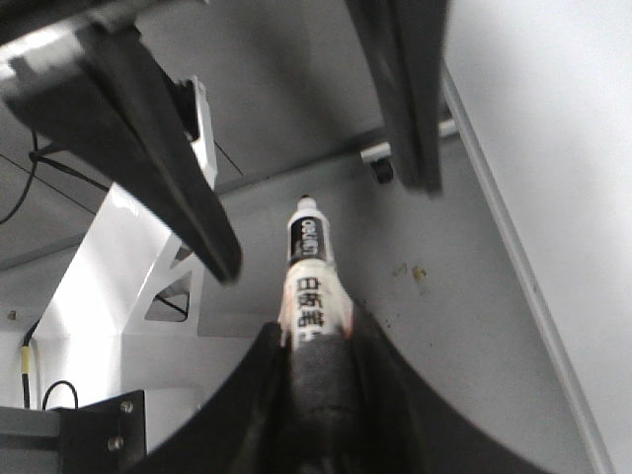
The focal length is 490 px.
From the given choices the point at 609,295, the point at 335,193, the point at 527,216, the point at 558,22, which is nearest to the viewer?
the point at 609,295

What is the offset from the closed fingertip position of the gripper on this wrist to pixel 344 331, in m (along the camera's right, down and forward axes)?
(0.004, -0.008, -0.009)

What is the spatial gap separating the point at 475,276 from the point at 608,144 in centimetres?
83.4

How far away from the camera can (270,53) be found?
38.60 inches

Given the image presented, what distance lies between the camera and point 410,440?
0.223 feet

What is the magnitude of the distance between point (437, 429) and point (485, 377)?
3.516ft

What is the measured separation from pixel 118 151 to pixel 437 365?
1060 millimetres

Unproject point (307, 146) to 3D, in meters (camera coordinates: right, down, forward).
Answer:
(-0.014, -0.210, 1.294)

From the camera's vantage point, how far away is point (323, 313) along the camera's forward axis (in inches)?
4.51

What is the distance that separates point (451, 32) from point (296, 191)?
89.3cm

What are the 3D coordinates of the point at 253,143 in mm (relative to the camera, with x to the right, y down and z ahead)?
(-151, -208, 1236)

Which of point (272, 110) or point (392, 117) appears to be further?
point (272, 110)

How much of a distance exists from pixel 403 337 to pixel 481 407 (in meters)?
0.214

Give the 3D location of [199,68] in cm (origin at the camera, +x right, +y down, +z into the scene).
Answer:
(-22.5, -31.3, 97.4)

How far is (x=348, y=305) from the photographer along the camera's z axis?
0.124m

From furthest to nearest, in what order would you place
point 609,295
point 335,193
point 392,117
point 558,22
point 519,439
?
point 335,193 → point 519,439 → point 558,22 → point 609,295 → point 392,117

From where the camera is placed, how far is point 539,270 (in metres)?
0.407

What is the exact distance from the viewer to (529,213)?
0.415 meters

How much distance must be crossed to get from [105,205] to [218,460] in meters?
0.507

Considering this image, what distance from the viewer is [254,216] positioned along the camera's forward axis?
4.556 ft

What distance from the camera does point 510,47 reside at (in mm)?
430

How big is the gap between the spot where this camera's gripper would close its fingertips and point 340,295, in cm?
1.7

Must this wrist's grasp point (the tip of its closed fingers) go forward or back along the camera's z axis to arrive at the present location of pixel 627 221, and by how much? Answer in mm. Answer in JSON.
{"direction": "forward", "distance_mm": 211}

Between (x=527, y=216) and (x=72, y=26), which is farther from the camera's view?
(x=527, y=216)

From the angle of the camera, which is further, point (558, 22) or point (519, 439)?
point (519, 439)

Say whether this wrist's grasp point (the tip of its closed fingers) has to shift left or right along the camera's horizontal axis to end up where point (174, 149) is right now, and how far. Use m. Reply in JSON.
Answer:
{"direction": "left", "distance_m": 0.041}

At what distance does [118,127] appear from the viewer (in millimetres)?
121
